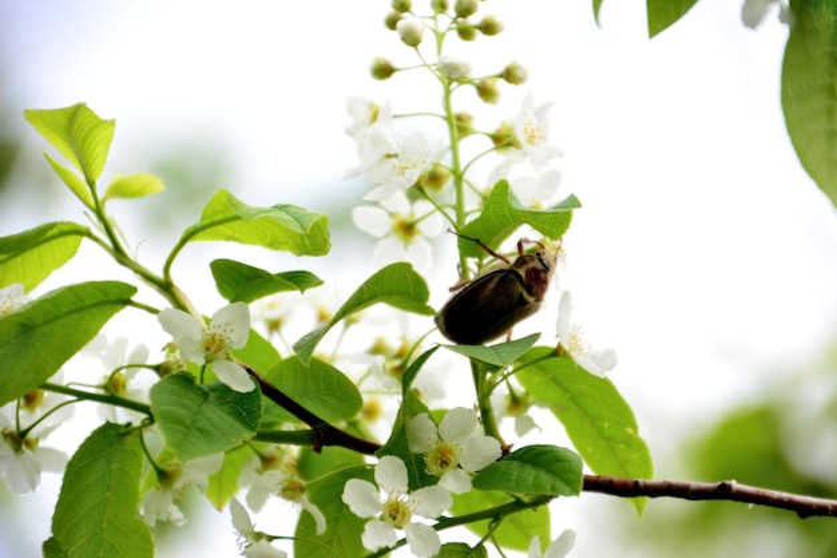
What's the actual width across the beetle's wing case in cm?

Roughly 1 cm

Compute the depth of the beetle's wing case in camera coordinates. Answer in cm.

Roughly 25 cm

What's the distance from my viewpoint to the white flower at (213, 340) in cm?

Roughly 22 cm

